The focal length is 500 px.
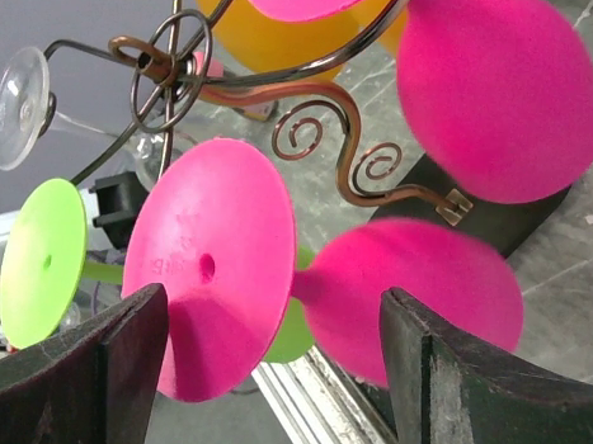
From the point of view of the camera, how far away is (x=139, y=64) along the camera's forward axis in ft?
0.692

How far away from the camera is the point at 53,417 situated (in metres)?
0.082

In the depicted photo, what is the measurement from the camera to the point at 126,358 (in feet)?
0.376

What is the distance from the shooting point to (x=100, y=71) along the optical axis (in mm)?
781

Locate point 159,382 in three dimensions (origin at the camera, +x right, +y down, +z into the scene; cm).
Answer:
(-4.2, 5.0, 15.3)

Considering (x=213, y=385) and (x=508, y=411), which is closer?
(x=508, y=411)

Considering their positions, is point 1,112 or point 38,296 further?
point 1,112

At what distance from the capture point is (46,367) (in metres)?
0.082

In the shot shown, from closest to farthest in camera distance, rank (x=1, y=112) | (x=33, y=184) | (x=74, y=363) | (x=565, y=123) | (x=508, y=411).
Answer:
(x=508, y=411)
(x=74, y=363)
(x=565, y=123)
(x=1, y=112)
(x=33, y=184)

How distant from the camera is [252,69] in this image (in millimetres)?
364

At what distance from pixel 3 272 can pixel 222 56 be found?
0.583 m

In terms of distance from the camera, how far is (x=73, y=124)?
0.287 meters

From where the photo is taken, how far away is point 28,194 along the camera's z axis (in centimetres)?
83.7

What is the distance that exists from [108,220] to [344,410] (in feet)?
1.076

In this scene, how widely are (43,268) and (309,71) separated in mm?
150

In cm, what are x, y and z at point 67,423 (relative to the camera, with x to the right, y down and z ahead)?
(-4.1, 3.6, 8.8)

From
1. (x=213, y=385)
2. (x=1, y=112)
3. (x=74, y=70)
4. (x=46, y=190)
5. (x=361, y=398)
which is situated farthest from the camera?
(x=74, y=70)

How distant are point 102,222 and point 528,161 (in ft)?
1.537

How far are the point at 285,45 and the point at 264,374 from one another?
14.62 inches

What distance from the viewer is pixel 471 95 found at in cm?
19.0

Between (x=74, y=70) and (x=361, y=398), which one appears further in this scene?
(x=74, y=70)

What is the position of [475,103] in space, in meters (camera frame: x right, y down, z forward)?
(0.068, -0.045, 0.191)

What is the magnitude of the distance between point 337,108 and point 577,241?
23.4cm
